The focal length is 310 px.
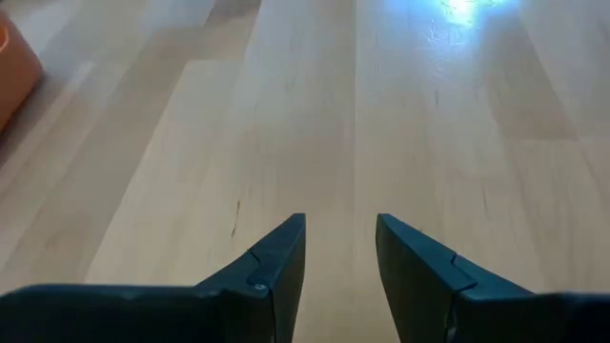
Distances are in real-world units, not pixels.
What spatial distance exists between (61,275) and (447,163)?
22.6 centimetres

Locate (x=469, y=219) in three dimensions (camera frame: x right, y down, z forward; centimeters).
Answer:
(8.9, 2.5, 17.0)

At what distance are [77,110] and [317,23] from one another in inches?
8.17

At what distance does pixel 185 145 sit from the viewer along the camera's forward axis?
20.6 centimetres

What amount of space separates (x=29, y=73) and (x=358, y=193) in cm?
26.1

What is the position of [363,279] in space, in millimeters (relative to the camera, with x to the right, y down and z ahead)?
(28, 53, 154)

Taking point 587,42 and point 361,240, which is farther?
point 587,42

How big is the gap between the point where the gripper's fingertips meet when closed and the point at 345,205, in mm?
69

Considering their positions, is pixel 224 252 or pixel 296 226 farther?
pixel 224 252

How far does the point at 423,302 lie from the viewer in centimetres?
6.7

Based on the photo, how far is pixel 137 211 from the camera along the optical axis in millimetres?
180

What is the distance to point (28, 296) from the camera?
0.113 feet

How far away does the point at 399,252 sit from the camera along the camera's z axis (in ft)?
0.263

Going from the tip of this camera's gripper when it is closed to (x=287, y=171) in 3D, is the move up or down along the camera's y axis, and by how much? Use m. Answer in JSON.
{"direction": "up", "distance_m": 0.021}

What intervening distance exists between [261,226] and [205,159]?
62mm

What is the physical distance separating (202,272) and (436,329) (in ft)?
0.417

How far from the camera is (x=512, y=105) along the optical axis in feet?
0.705

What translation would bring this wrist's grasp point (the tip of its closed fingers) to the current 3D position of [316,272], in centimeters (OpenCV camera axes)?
(-0.6, 3.1, 4.7)

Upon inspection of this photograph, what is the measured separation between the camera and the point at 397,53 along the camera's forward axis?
25.0 cm

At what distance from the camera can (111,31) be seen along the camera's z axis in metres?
0.283

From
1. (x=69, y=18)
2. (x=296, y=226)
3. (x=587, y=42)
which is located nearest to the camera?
(x=296, y=226)

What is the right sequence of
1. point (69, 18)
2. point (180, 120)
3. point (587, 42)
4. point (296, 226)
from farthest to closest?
point (69, 18) > point (587, 42) > point (180, 120) > point (296, 226)

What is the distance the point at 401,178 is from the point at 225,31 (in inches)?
8.08

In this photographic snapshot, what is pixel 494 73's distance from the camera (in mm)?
233

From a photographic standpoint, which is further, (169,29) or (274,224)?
(169,29)

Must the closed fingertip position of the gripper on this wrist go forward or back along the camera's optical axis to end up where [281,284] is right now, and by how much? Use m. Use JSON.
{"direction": "back", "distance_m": 0.038}

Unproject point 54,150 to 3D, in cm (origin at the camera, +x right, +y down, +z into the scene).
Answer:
(-17.2, -1.7, 20.8)
